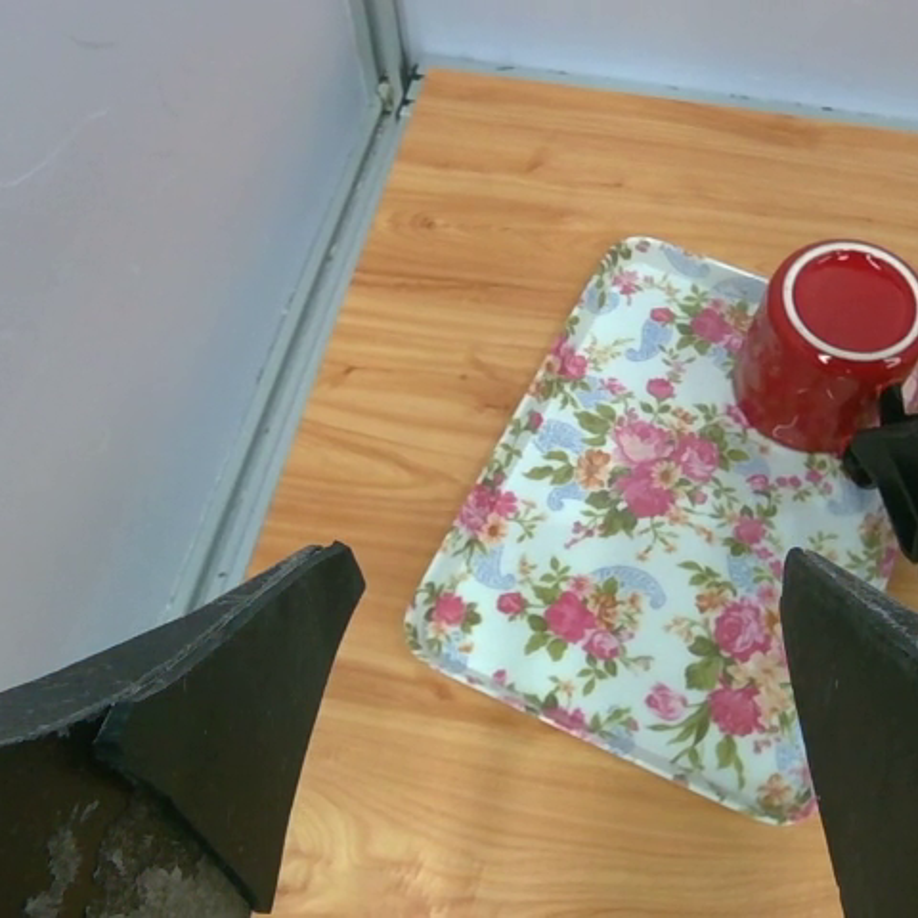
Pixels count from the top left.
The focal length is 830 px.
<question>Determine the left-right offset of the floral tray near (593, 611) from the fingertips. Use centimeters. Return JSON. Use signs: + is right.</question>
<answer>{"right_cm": 1.5}</answer>
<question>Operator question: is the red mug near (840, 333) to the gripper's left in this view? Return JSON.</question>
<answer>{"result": false}</answer>
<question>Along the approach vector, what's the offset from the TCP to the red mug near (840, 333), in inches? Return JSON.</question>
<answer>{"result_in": 8.9}</answer>
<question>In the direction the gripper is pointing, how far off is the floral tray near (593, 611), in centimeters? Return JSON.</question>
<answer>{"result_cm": 12.7}</answer>
